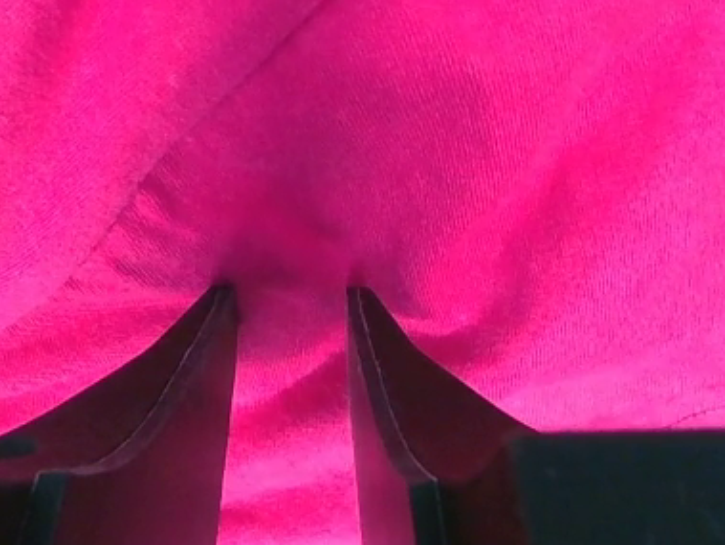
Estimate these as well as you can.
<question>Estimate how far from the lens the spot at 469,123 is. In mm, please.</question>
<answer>125 mm</answer>
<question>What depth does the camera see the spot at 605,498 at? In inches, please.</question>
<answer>1.3 in</answer>
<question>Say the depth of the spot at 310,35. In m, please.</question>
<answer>0.117 m</answer>
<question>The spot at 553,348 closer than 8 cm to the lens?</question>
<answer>Nope</answer>
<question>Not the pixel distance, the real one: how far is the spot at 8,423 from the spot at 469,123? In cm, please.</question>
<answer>11.3 cm</answer>
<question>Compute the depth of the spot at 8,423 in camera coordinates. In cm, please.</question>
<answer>15.7 cm</answer>
